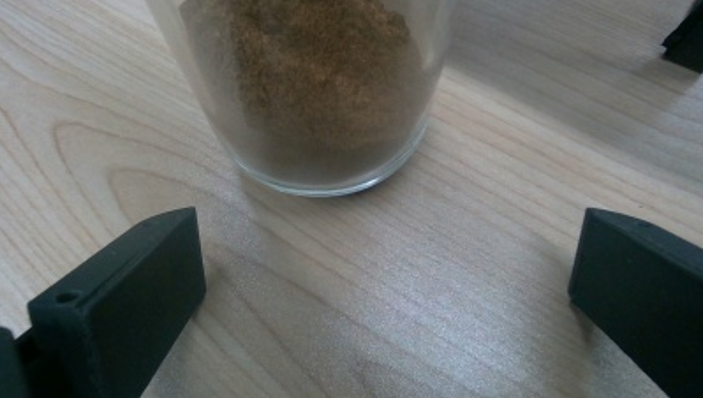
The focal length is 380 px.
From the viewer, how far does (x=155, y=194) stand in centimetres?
9.2

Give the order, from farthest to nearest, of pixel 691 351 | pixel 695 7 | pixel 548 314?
1. pixel 695 7
2. pixel 548 314
3. pixel 691 351

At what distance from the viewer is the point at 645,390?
0.238ft

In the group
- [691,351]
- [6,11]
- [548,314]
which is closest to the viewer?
[691,351]

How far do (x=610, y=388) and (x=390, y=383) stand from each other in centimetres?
4.2

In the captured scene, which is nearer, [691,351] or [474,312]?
[691,351]

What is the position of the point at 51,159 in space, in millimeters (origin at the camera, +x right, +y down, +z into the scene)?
(-76, -10, 97)

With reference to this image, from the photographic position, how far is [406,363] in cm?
7.5

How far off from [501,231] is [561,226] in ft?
0.046

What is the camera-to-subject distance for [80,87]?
0.107 m

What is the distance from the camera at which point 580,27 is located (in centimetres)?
11.7

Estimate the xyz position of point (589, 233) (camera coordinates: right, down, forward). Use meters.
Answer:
(0.043, 0.006, 0.069)

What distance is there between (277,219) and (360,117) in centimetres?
3.4

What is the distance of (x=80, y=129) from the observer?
0.331 feet

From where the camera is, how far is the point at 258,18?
0.151ft

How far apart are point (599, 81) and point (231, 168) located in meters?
0.104

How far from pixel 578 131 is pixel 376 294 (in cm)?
6.9

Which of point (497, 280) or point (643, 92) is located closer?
point (497, 280)

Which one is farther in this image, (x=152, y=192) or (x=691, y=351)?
(x=152, y=192)

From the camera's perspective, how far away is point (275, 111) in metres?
0.064

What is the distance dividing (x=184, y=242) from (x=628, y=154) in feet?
0.346

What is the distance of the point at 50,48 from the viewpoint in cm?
11.4

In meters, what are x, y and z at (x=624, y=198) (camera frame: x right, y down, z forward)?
(0.065, 0.000, 0.091)
